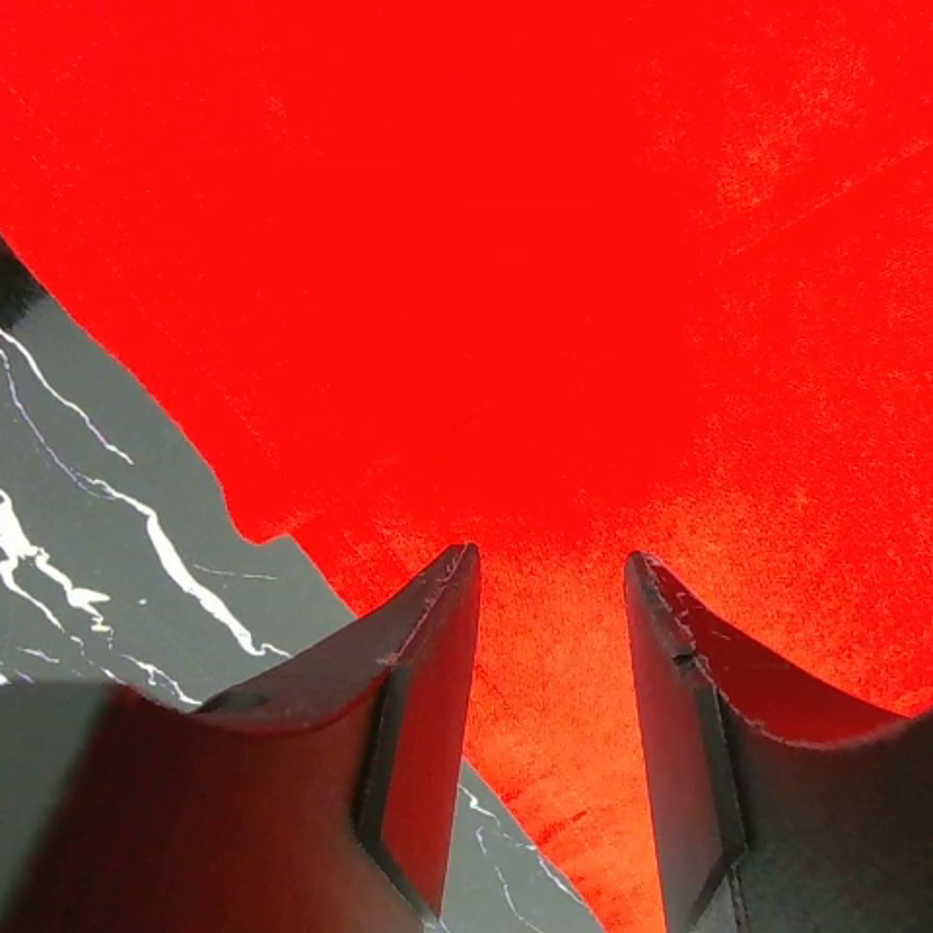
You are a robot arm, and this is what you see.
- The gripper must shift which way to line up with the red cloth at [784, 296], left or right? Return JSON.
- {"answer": "right"}
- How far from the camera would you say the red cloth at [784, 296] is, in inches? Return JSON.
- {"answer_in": 5.8}
